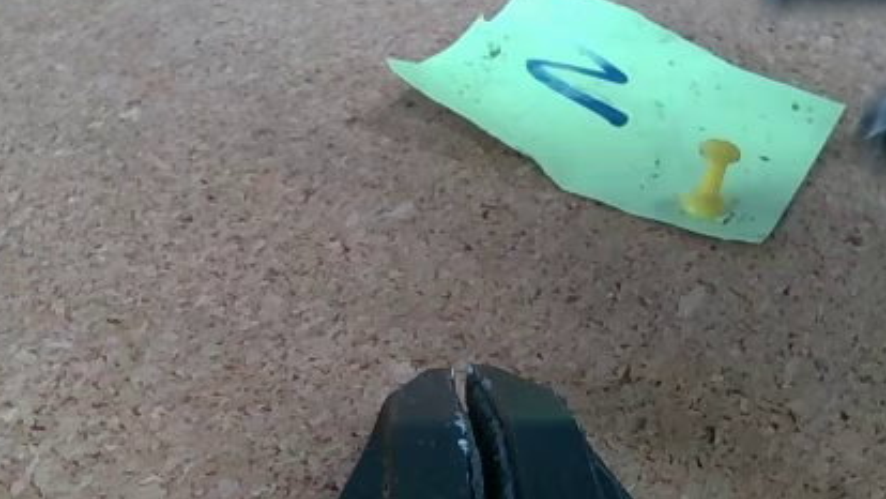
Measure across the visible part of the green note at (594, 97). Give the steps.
True size: about 7.8 cm
Opposite edges: (461, 37), (796, 190)
Size in the image = sqrt((796 - 461)^2 + (190 - 37)^2) = 368 px
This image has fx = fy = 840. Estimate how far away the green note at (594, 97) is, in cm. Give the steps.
Depth = focal length * true size / size in the image = 840 * 7.8 / 368 = 17.8 cm
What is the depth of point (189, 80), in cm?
17.4
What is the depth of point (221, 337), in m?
0.123
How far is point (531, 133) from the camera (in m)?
0.162
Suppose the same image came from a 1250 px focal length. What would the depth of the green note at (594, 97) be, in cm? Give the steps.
Depth = focal length * true size / size in the image = 1250 * 7.8 / 368 = 26.5 cm
